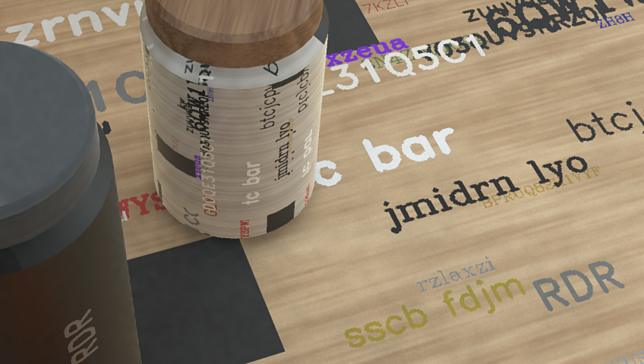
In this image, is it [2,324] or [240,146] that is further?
[240,146]

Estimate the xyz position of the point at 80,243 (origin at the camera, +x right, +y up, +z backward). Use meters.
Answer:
(-0.059, -0.015, -0.270)

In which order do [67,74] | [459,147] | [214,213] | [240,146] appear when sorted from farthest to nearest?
[459,147]
[214,213]
[240,146]
[67,74]

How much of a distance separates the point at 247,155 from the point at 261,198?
0.03 meters

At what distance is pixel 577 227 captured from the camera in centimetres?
43.6

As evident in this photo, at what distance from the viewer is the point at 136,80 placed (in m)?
0.47

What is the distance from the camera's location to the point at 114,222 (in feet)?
0.94

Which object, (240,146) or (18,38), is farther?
(18,38)

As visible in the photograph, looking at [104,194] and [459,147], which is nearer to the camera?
[104,194]

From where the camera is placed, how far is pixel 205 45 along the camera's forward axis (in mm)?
339

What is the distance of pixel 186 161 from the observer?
0.39 meters

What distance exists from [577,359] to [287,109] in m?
0.14

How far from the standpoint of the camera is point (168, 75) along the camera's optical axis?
13.98 inches

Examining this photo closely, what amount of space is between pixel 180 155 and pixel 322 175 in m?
0.08

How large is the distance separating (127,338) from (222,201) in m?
0.08

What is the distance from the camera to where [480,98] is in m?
0.47

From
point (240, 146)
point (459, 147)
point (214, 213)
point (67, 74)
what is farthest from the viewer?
point (459, 147)

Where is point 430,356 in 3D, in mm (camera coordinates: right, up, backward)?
(39, -63, -396)

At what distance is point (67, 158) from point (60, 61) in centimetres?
3.3

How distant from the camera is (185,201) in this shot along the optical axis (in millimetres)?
405

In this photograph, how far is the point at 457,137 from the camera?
461 millimetres

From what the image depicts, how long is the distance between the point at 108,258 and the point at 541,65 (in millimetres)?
263

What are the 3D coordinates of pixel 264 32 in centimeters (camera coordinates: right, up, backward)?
(-1.8, 4.6, -33.8)
